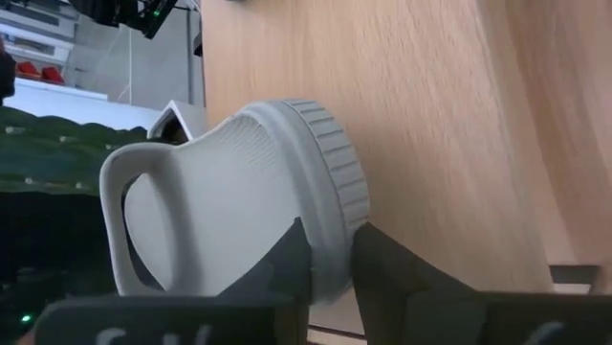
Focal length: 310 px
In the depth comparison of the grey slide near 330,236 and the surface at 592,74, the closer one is the grey slide near 330,236.
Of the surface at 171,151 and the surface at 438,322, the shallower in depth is the surface at 438,322.
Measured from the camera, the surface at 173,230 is 18.5cm away.
